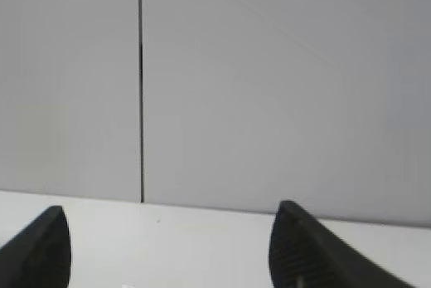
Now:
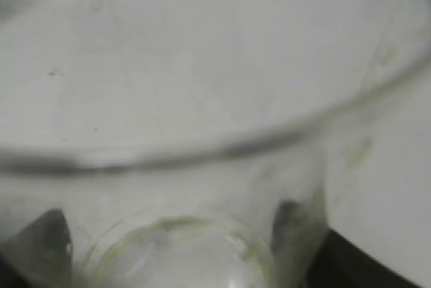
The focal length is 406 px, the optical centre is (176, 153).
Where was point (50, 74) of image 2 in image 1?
out of view
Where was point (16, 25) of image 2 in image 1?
out of view
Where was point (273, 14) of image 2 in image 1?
[135, 251]
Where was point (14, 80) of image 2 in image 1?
out of view
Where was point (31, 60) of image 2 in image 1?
out of view
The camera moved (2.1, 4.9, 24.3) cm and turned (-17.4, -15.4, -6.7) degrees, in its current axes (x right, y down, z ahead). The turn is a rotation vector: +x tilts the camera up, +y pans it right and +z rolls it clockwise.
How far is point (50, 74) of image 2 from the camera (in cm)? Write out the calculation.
Match in image 1: out of view, so can't triangulate
Depth ~ 20.0 cm
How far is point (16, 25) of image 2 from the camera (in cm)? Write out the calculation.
Match in image 1: out of view, so can't triangulate
Depth ~ 23.8 cm
